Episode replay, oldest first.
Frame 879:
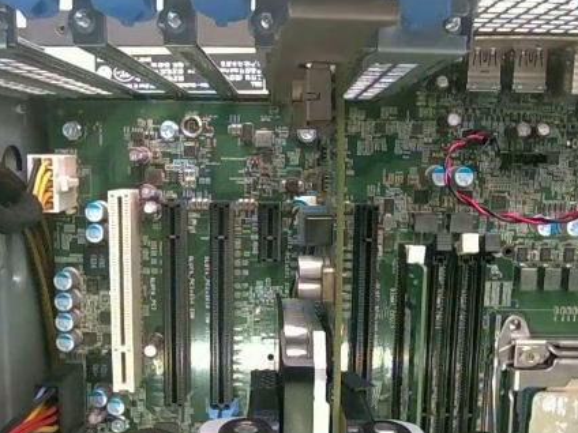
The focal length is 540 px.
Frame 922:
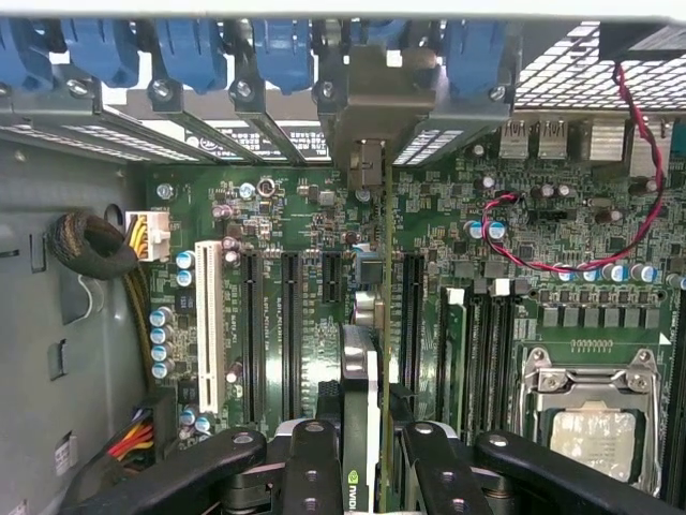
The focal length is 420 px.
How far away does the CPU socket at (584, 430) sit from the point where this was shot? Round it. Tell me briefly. Looks like 22 cm.
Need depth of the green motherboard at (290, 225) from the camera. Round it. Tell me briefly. Estimated at 22 cm.
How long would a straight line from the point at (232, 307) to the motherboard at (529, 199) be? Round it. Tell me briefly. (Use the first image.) approx 14 cm
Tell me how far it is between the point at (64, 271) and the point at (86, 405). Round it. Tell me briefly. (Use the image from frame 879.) ~6 cm
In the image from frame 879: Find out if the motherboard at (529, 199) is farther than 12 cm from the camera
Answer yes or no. Yes
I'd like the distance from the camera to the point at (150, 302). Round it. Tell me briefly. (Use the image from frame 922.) About 22 cm from the camera.
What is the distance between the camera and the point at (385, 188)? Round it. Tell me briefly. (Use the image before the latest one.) Approximately 23 cm.
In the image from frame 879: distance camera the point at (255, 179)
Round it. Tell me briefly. It's roughly 23 cm from the lens.
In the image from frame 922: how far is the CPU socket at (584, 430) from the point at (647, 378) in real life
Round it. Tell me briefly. Best guess: 4 cm.
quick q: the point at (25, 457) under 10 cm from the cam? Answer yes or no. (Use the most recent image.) No
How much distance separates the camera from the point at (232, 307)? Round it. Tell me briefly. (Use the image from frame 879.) About 24 cm from the camera.
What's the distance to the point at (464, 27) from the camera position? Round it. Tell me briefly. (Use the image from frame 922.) Estimated at 8 cm.
